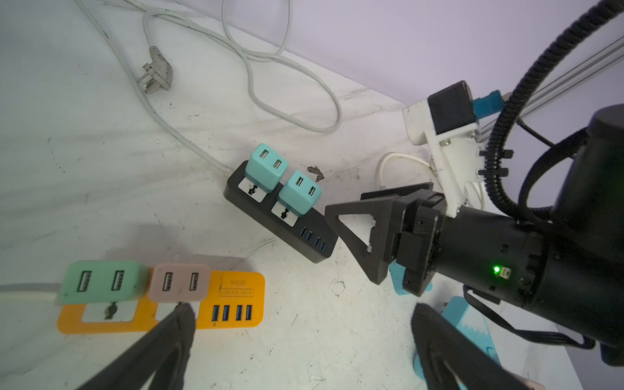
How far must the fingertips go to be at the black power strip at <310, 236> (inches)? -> 7.5 inches.
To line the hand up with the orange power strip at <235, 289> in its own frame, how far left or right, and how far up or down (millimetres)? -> 71 millimetres to the left / 95 millimetres down.
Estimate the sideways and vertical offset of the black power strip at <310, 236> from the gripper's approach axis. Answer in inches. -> 0.3 inches to the right / 3.5 inches down.
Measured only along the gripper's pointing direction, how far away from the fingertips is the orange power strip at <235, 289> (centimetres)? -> 9.8 centimetres.
